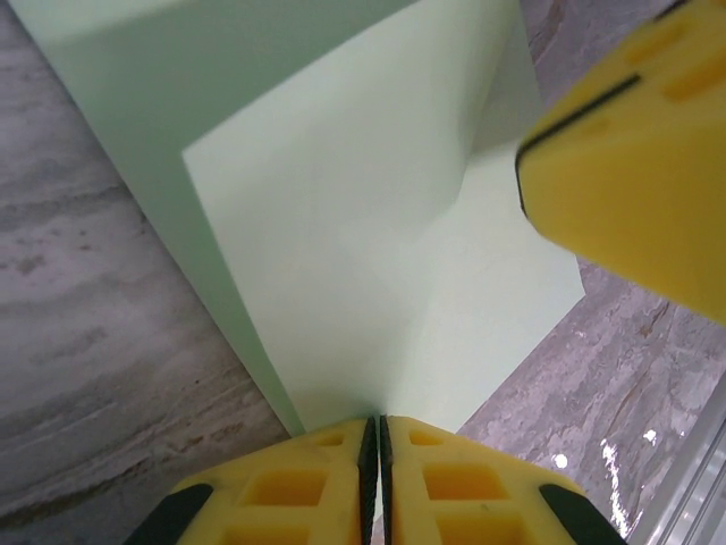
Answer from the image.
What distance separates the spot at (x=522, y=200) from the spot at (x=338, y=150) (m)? 0.035
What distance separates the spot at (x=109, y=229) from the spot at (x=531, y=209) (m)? 0.069
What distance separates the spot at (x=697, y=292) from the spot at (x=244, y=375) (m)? 0.071
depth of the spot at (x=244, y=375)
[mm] 77
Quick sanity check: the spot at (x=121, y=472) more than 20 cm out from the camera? no
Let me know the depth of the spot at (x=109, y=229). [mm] 62
